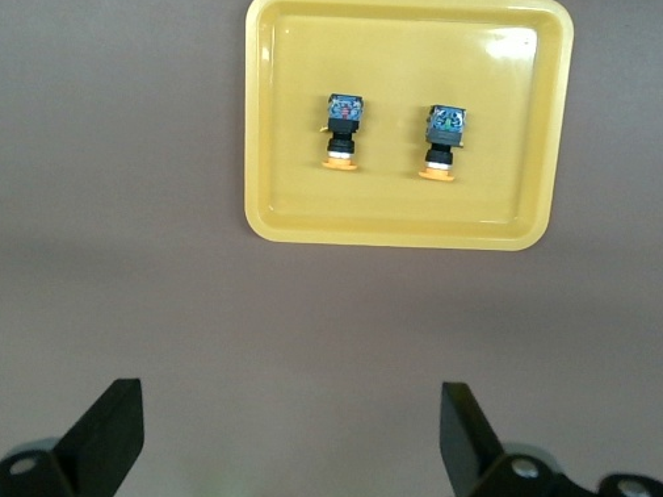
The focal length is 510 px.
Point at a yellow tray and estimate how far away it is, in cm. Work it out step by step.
Location: (489, 55)
Opposite edges: (245, 112), (561, 125)
Apparent size = sqrt((561 - 245)^2 + (125 - 112)^2) = 316 px
True size: about 33.4 cm
Depth = focal length * true size / apparent size = 510 * 33.4 / 316 = 53.9 cm
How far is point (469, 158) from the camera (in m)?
0.57
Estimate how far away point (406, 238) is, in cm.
56.5
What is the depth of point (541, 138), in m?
0.55
